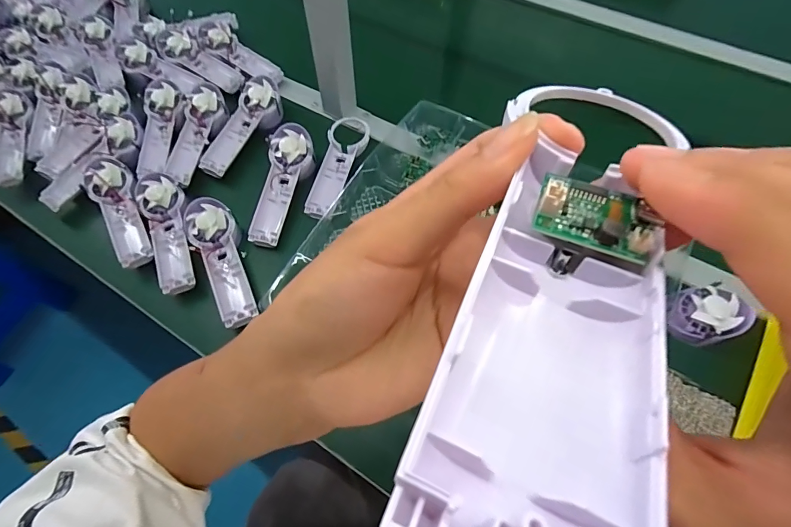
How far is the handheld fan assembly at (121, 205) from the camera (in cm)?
56.4
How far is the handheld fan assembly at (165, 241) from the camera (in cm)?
53.7
